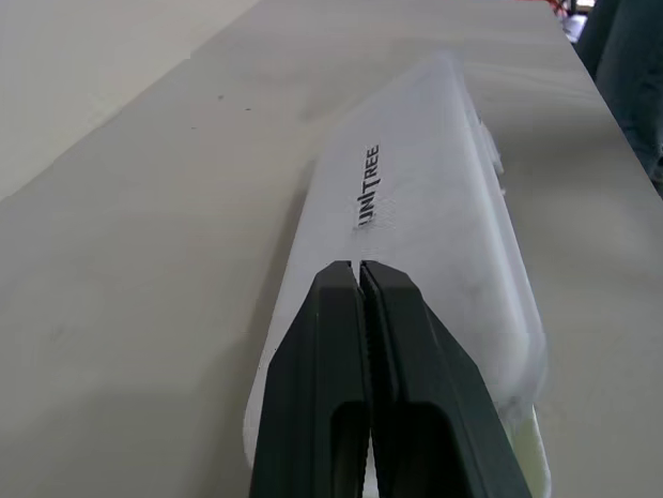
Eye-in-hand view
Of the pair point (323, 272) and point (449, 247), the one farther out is point (449, 247).
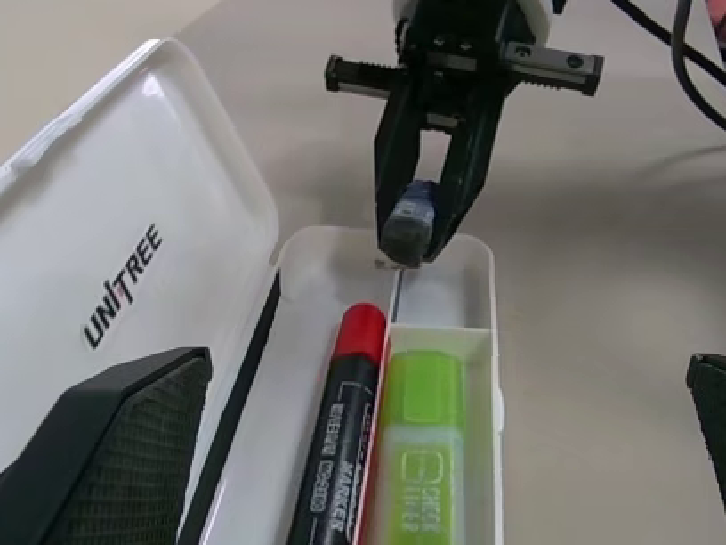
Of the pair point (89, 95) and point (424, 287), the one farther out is point (424, 287).
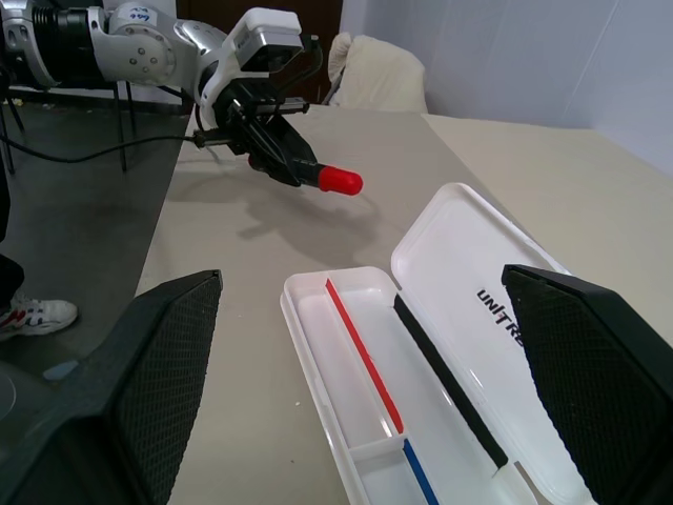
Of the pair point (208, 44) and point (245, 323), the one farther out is point (208, 44).
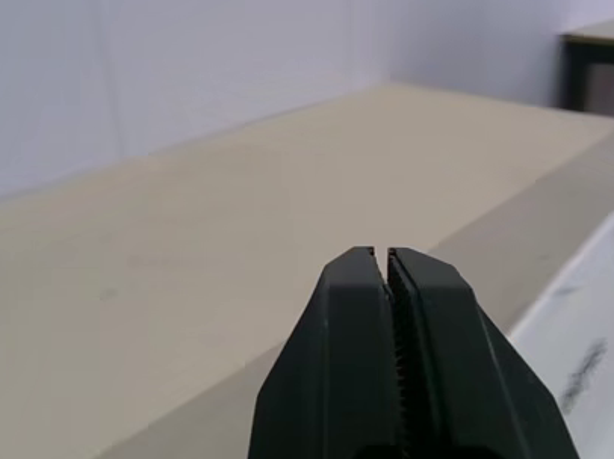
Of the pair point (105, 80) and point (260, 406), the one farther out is point (105, 80).
